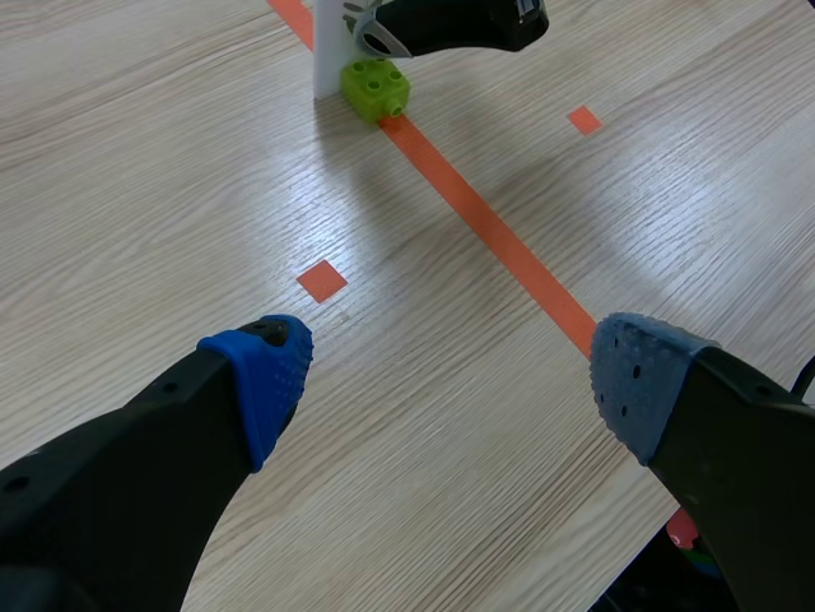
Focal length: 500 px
Determine whether the brick is wider than 9 cm. Format: JSON Answer: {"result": false}
In this picture, how far from the camera is the brick, in cm? Format: JSON Answer: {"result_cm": 30.5}
